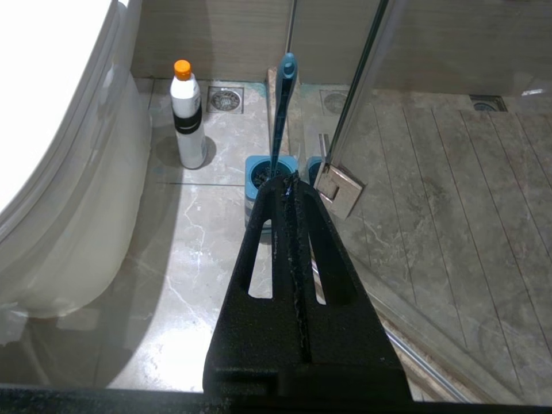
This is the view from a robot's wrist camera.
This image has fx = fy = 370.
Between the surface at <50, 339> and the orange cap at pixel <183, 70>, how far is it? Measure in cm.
about 54.0 cm
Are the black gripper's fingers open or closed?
The gripper's fingers are closed, with their tips together.
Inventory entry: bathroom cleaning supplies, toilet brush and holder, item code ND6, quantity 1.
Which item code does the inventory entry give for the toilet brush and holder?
The item code given is ND6.
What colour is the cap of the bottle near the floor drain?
Orange
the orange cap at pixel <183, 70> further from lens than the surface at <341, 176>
yes
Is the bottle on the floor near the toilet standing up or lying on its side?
Standing upright
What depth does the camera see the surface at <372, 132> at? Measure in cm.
about 41.1 cm
